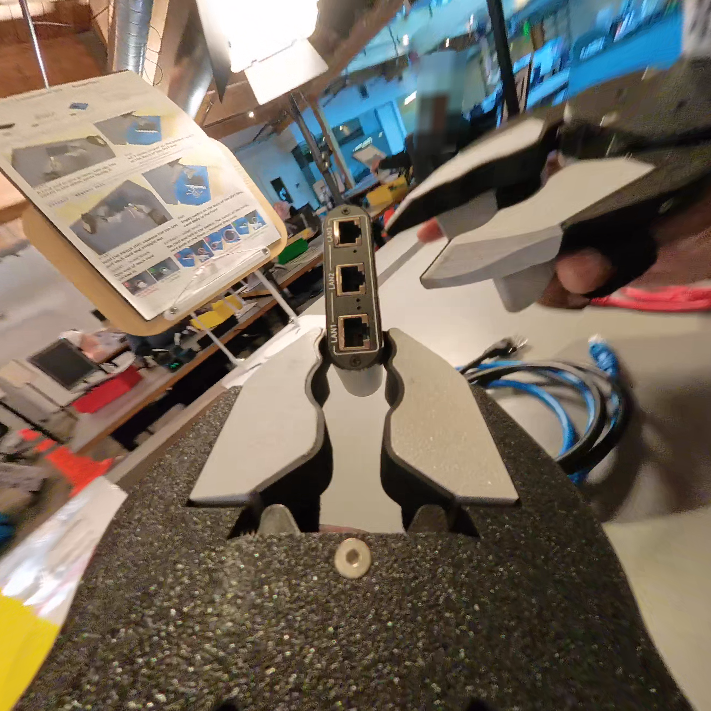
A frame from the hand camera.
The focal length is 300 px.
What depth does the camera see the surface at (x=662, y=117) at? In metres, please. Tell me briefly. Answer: Its depth is about 0.121 m.
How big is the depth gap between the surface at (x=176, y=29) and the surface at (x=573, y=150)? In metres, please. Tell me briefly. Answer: I'd say 2.705 m.
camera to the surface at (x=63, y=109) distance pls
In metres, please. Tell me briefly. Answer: About 0.486 m.
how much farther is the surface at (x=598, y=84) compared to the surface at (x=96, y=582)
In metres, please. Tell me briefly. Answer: Estimated 0.100 m.
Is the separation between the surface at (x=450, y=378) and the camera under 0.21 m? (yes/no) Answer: Yes
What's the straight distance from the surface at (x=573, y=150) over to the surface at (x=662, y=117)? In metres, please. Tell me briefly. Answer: About 0.033 m.
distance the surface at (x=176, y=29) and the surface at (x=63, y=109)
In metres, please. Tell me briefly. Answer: Roughly 3.816 m.
